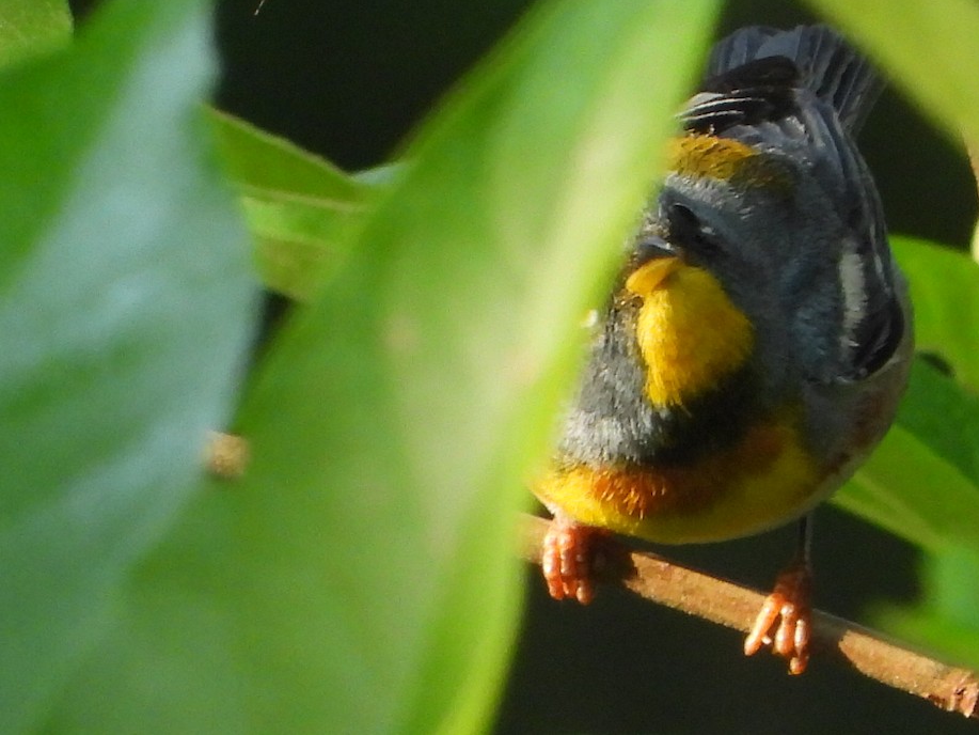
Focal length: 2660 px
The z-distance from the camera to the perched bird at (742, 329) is 31.6 cm.
